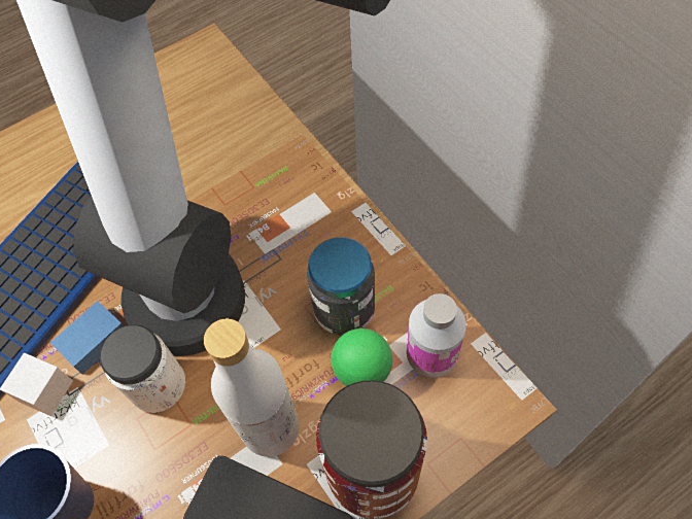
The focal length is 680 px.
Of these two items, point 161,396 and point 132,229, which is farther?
point 161,396

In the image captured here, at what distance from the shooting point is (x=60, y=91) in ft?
1.516

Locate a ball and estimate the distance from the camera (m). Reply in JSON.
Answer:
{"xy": [361, 356], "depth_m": 0.650}

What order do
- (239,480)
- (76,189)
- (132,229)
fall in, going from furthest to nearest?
(76,189), (239,480), (132,229)

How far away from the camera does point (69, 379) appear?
706 millimetres

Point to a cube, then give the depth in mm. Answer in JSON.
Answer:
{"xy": [37, 384], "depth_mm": 669}

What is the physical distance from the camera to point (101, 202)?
55.1 centimetres

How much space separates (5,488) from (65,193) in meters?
0.364

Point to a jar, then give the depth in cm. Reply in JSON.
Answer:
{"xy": [372, 448], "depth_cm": 52.1}

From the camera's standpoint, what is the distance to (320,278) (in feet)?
2.118

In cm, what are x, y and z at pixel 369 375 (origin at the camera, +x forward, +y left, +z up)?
(65.2, -2.2, -11.2)

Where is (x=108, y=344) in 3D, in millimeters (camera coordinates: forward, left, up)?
(625, 222, -80)

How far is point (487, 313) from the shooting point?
1.335 metres

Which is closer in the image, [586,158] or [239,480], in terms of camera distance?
[239,480]

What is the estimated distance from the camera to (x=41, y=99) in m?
2.115

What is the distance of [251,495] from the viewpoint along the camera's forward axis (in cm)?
64.1

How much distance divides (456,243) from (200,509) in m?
0.779

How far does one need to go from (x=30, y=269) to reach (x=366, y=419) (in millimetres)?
462

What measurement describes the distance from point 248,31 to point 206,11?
0.184 meters

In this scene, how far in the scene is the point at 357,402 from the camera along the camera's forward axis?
0.540 m
